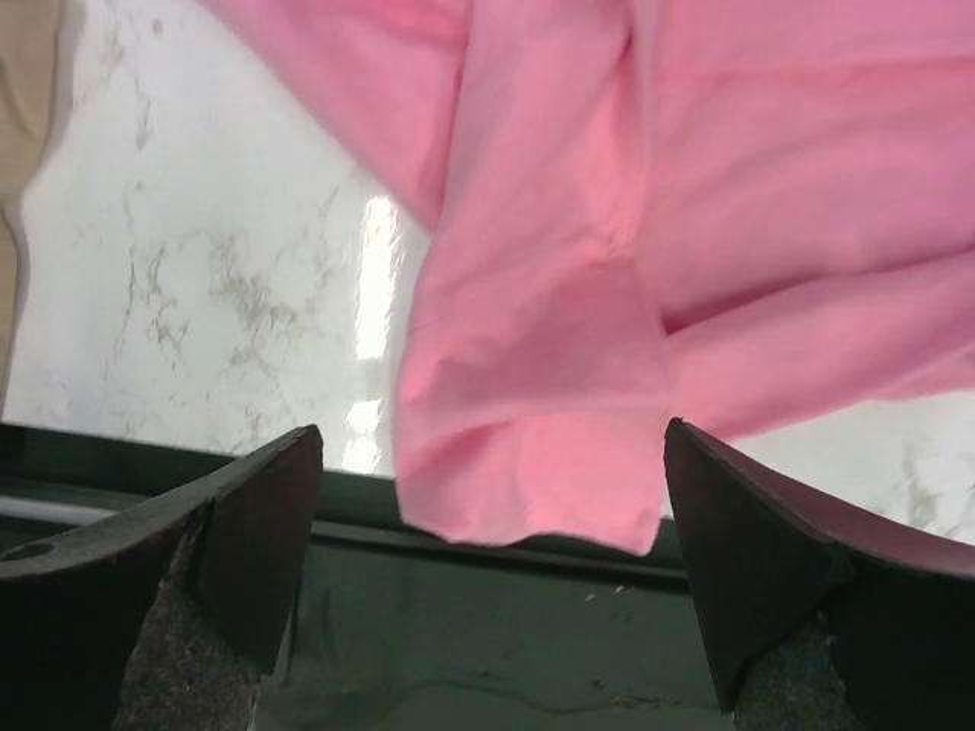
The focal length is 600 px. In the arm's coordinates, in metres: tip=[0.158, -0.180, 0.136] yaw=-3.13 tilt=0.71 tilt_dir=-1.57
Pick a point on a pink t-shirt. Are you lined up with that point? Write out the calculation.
Pink t-shirt: at (695, 206)
Spot straight below the gripper: (490, 373)
Gap right in the picture: about 0.091 m
Gap up in the picture: about 0.068 m
Picture right, in the arm's axes = (cos(yaw), sin(yaw)) = (cos(-3.13), sin(-3.13)) = (-1.000, -0.012)
Picture up, in the arm's axes = (-sin(yaw), cos(yaw)) = (0.012, -1.000)
Move = gap right * picture right + gap up * picture up = 0.091 * (-1.000, -0.012) + 0.068 * (0.012, -1.000) = (-0.090, -0.069) m
Target = tip + move = (0.158, -0.180) + (-0.090, -0.069) = (0.068, -0.249) m
Distance to move = sqrt((-0.090)^2 + (-0.069)^2) = 0.113 m
Lined up (within 0.02 m)? 0.113 >= 0.02, so no
